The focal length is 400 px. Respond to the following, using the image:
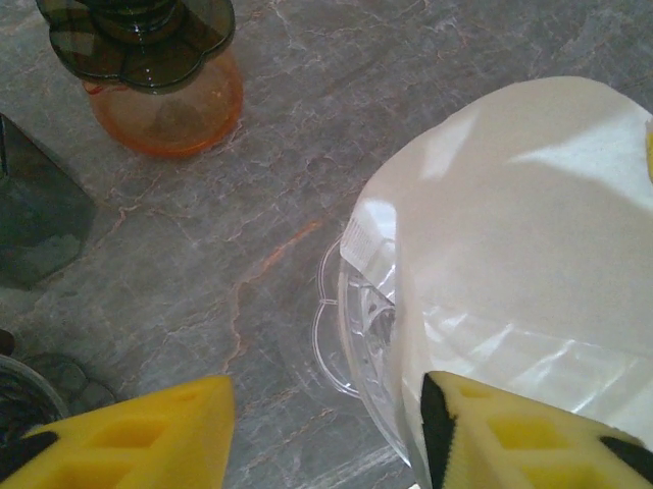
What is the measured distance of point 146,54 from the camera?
20.3cm

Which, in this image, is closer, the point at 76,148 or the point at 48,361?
the point at 48,361

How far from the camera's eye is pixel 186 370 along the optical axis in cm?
25.9

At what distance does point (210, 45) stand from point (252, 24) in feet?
0.45

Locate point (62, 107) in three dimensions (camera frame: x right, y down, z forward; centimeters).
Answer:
(-18.4, -9.8, 28.2)

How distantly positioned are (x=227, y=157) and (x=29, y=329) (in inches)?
6.68

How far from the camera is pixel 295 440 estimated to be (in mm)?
261

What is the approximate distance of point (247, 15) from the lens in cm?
32.5

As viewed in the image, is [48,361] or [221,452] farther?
[48,361]

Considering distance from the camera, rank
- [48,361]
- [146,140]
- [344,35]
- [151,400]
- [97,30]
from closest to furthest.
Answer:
1. [151,400]
2. [97,30]
3. [48,361]
4. [146,140]
5. [344,35]

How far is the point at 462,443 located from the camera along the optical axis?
6.6cm

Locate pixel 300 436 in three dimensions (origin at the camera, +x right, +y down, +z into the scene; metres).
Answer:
(-0.014, 0.126, 0.262)

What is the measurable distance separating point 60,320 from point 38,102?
15.5cm

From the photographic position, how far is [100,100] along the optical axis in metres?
0.28

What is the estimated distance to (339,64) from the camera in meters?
0.33

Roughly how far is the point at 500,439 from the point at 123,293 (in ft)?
0.82

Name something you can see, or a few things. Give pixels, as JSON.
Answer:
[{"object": "clear dripper", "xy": [357, 307]}, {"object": "filter", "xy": [530, 203]}]

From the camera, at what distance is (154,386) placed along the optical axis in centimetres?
25.3
